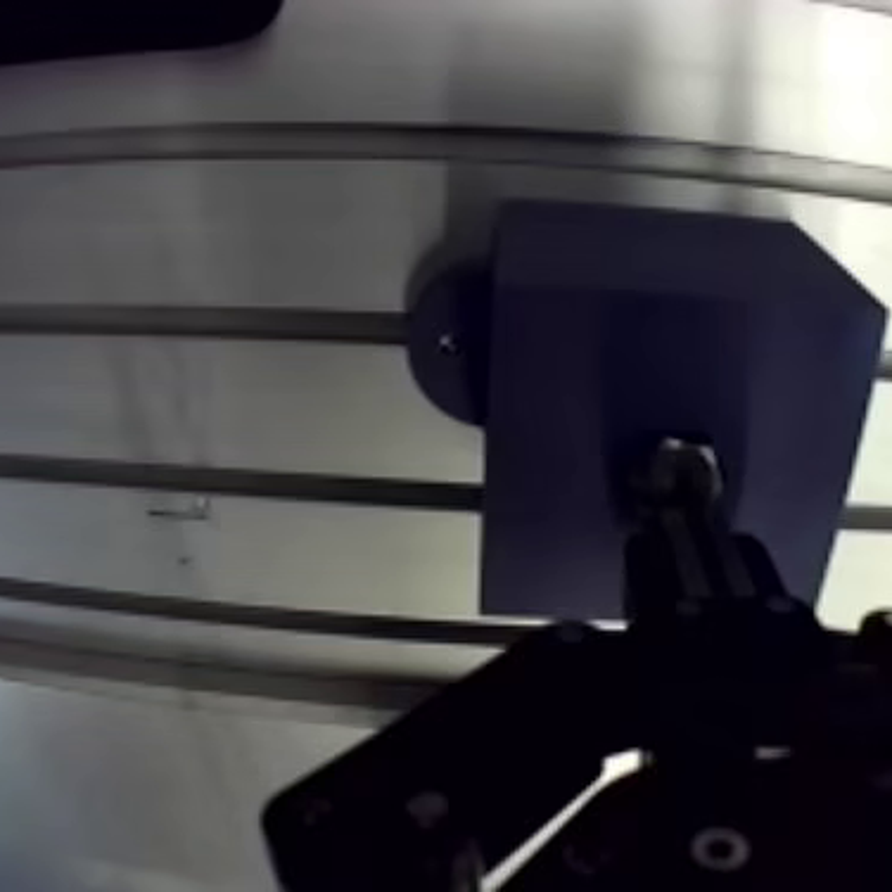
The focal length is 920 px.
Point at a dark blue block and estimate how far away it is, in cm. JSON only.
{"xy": [686, 330], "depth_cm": 16.3}
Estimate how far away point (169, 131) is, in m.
0.215
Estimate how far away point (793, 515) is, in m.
0.181
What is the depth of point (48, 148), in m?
0.216
